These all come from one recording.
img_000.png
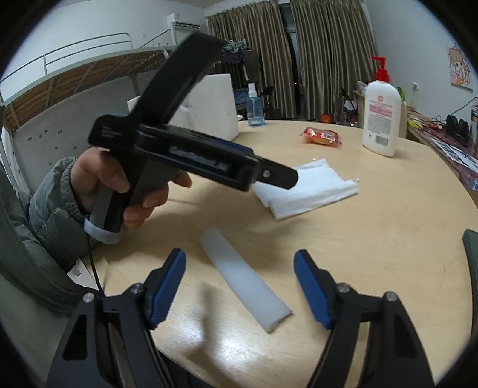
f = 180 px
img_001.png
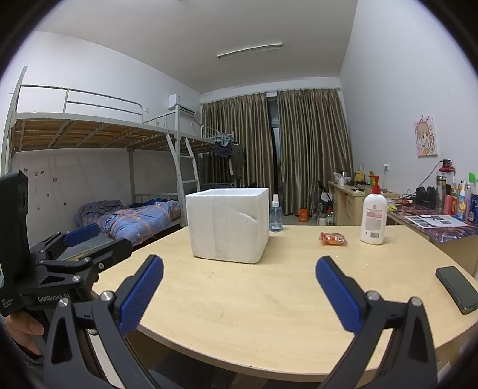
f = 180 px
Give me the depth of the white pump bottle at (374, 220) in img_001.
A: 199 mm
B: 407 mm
B
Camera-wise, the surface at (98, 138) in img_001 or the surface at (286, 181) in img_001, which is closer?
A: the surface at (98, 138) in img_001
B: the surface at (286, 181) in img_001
A
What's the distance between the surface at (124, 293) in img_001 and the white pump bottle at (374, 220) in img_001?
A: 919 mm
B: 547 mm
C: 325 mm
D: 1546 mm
B
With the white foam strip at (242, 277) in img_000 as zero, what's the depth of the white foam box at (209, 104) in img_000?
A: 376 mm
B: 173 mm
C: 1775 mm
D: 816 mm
B
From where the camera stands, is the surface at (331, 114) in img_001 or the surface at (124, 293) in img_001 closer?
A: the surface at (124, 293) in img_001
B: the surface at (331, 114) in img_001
A
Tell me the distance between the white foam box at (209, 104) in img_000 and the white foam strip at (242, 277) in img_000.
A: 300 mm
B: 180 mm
A
